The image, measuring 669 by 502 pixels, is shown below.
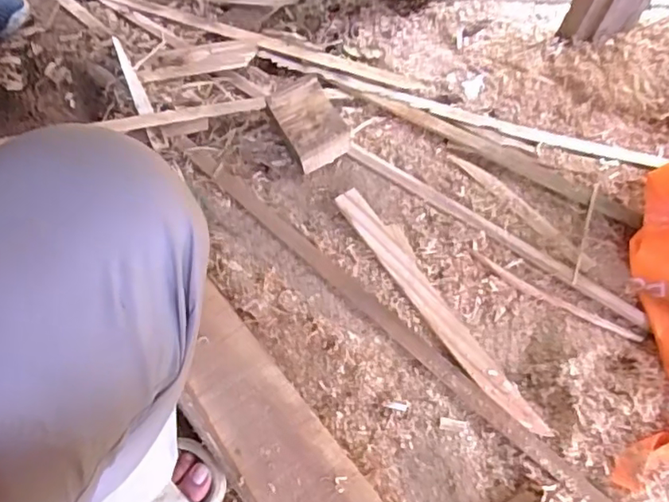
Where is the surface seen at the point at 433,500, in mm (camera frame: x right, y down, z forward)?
(118, 303, 679)

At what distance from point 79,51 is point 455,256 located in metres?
0.71

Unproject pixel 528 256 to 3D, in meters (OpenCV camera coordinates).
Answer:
(0.269, 0.017, 0.866)

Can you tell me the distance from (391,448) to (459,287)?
24.8cm

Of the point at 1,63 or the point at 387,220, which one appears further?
the point at 1,63

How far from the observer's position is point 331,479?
23.83 inches

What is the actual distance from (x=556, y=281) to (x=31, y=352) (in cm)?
71.3

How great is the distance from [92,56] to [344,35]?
0.42m

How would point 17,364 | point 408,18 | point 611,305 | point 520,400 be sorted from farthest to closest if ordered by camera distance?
point 408,18 → point 611,305 → point 520,400 → point 17,364

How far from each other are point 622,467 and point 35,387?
0.66m

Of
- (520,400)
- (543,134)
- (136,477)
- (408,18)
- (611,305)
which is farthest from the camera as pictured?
(408,18)

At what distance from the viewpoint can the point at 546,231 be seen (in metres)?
0.88

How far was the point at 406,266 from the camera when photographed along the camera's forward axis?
84.1 centimetres

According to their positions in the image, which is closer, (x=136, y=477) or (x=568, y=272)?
(x=136, y=477)

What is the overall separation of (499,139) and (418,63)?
20.9cm

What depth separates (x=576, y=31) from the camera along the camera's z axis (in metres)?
1.05

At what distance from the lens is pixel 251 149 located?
0.94m

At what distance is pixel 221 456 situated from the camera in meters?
0.62

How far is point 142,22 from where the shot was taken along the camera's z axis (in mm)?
1077

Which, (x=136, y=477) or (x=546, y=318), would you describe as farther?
(x=546, y=318)

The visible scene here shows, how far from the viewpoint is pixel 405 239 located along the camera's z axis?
87.0 centimetres

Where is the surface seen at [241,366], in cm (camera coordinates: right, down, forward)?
(-11.1, 13.9, 67.6)

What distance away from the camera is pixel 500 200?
89.9 cm
